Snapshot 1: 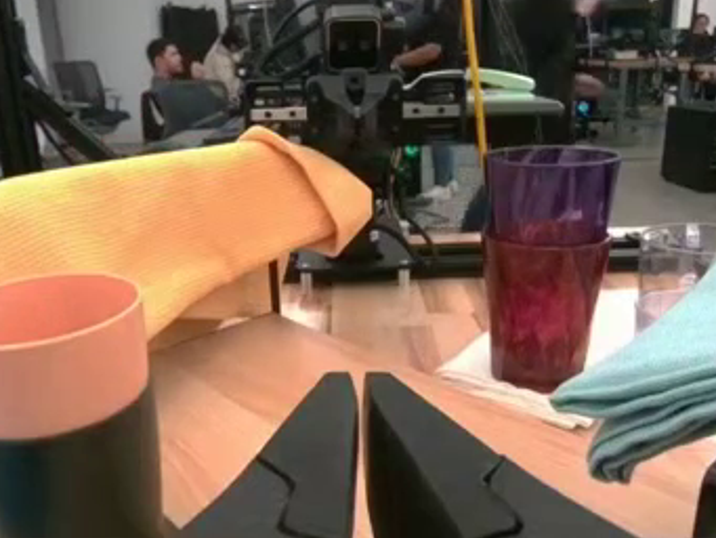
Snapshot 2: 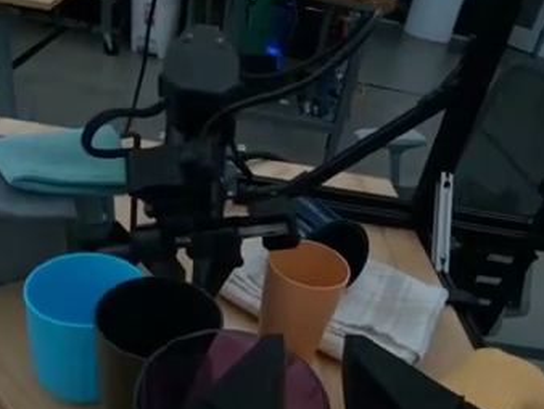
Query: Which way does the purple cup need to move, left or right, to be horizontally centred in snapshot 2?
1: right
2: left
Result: 1: right
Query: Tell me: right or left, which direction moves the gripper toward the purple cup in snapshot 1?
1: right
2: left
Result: 1: right
